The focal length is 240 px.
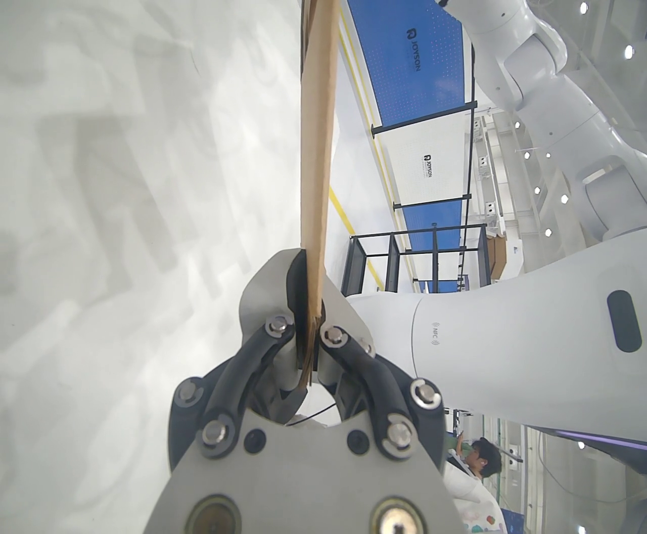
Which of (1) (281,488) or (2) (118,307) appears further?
(2) (118,307)

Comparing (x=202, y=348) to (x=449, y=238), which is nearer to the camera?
(x=202, y=348)

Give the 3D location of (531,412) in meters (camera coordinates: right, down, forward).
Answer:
(0.295, 0.188, 0.297)

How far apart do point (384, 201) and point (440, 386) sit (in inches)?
130.84

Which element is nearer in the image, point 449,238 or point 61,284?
point 61,284

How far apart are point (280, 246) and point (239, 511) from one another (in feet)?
1.076

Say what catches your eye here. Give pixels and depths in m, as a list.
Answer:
- table (102, 203): 0.160 m
- carton (318, 152): 0.083 m

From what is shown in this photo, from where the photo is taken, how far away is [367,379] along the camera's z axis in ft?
0.242

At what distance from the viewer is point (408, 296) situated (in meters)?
0.493

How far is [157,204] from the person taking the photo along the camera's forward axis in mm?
196

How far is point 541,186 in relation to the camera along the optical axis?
4.315 metres

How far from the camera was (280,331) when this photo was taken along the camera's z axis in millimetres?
90

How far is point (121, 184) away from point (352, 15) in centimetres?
313.8

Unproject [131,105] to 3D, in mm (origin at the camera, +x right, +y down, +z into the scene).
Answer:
(-137, -128, 175)

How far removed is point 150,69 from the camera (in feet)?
0.613

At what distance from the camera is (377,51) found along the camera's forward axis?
7.578 feet

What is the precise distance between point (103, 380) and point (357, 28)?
3.249m

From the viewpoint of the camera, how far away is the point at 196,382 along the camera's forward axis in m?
0.076
